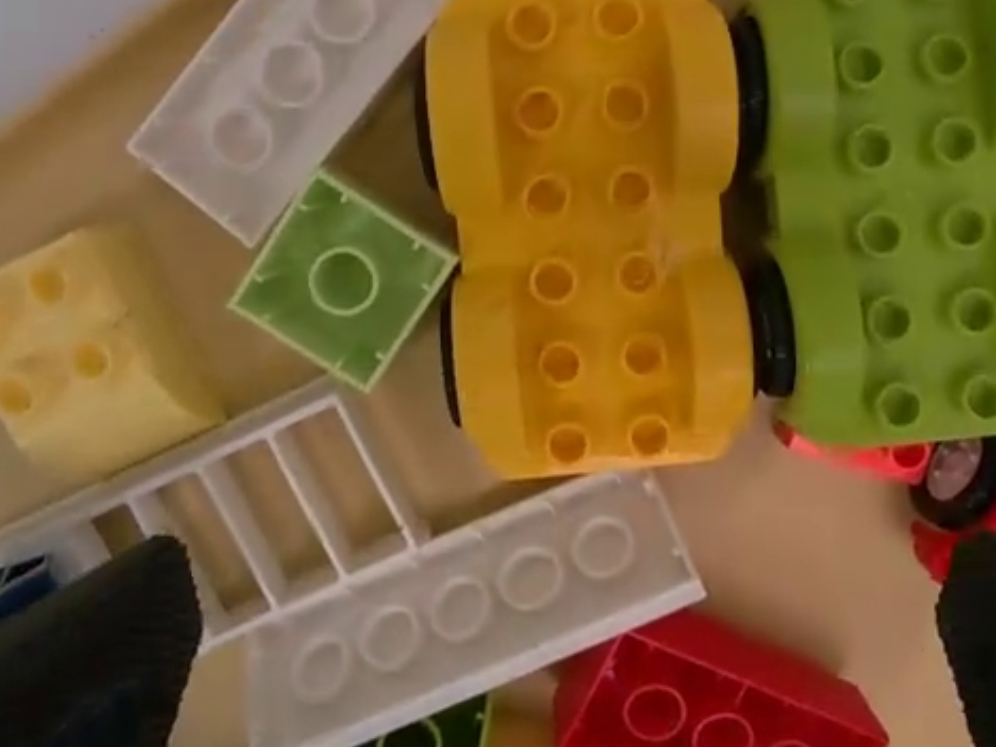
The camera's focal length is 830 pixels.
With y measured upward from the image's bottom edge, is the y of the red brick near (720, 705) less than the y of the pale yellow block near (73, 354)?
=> Yes
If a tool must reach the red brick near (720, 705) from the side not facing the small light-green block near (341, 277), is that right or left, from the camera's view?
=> Right
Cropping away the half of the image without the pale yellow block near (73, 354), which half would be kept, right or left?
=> Left
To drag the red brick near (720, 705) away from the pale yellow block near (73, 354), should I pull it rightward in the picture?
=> Yes
